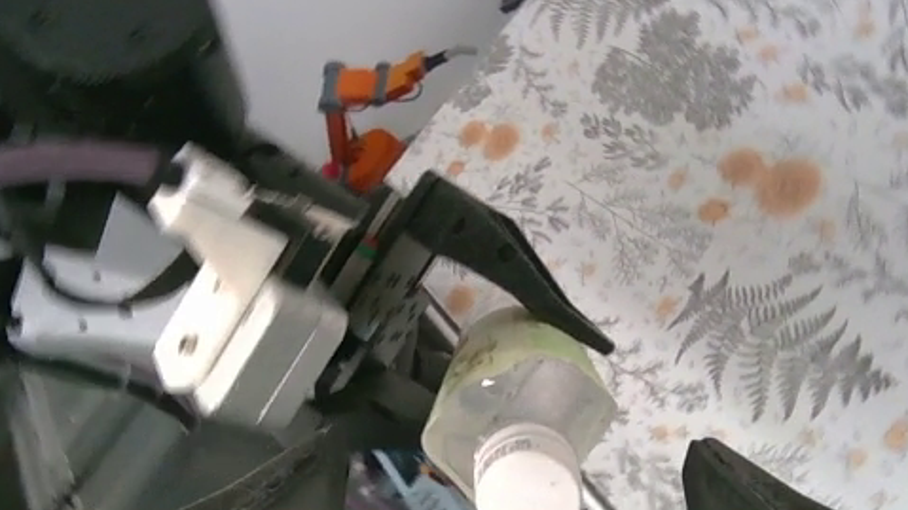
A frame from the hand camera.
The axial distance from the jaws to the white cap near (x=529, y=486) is 2 centimetres.
